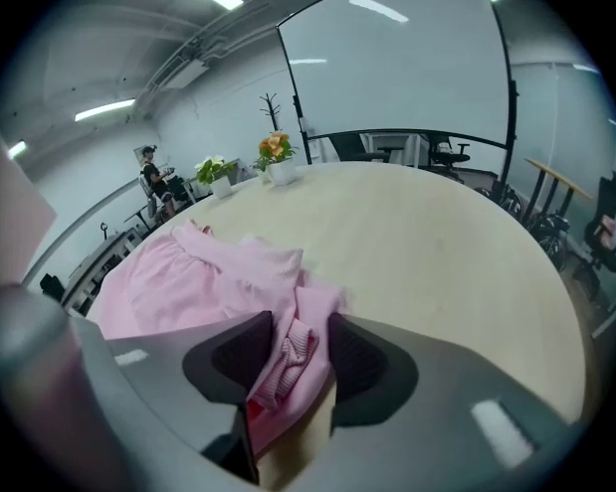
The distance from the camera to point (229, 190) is 475 mm.
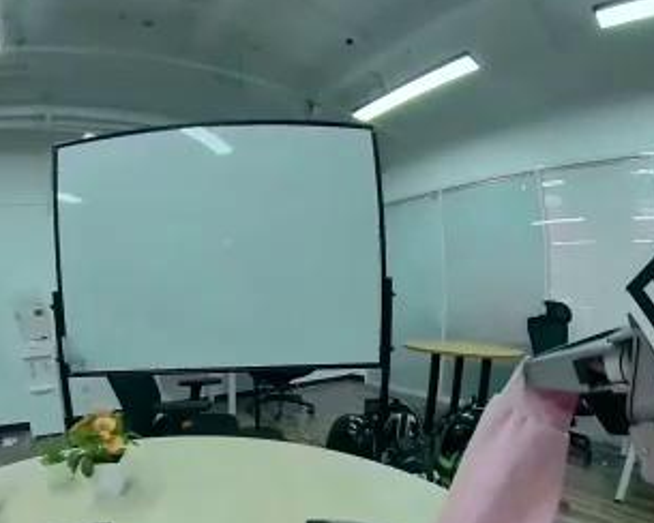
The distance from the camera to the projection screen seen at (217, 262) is 1080 mm.
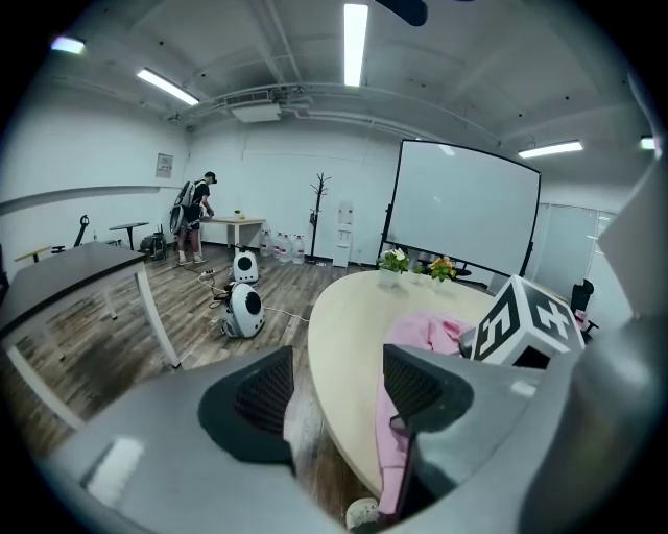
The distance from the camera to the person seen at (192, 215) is 1883 mm.
